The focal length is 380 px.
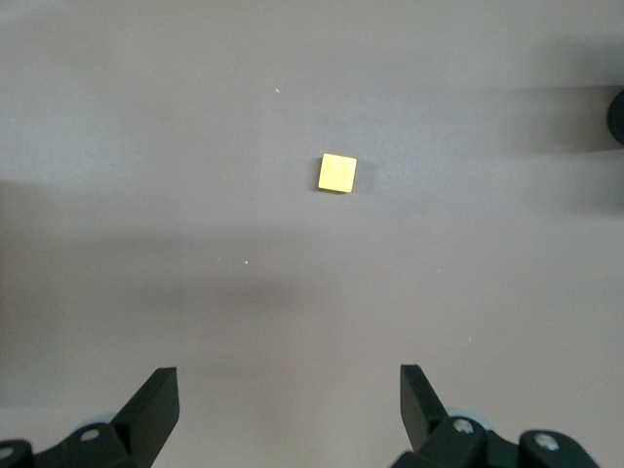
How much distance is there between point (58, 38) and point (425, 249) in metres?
0.661

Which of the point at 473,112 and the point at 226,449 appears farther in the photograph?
the point at 226,449

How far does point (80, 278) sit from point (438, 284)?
59.1 centimetres

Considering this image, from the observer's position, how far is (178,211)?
0.606 meters

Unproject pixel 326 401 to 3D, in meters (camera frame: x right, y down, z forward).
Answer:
(0.020, 0.283, 0.642)

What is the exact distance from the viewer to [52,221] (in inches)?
24.04

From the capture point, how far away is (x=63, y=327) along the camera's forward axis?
2.076 ft

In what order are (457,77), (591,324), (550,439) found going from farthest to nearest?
(591,324)
(457,77)
(550,439)

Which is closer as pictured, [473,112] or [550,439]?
[550,439]

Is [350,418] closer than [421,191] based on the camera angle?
No

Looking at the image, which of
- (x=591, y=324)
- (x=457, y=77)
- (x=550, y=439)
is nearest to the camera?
(x=550, y=439)

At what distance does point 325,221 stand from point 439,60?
0.301 meters

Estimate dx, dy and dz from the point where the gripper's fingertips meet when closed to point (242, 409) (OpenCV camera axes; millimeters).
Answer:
(-113, 239, 482)

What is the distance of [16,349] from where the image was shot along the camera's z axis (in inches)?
25.13

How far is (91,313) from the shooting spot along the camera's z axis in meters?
0.629

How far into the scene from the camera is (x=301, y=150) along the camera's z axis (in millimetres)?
593

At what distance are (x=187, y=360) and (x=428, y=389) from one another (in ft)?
1.934

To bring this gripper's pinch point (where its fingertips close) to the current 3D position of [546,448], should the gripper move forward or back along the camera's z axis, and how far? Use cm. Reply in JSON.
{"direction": "back", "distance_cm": 7.1}

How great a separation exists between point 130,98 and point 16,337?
1.471 feet

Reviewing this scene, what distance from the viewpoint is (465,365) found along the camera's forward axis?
0.631 metres

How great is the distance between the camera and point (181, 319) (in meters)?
0.628

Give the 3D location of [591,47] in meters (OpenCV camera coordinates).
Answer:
(0.417, -0.283, 0.563)

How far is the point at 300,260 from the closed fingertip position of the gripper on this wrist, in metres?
0.450

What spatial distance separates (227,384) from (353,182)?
0.400 meters

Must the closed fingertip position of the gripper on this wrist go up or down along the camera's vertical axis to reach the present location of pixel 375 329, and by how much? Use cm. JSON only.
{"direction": "down", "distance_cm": 9.5}

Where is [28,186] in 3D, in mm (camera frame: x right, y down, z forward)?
(-462, -79, 604)

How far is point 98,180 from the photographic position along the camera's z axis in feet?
1.975
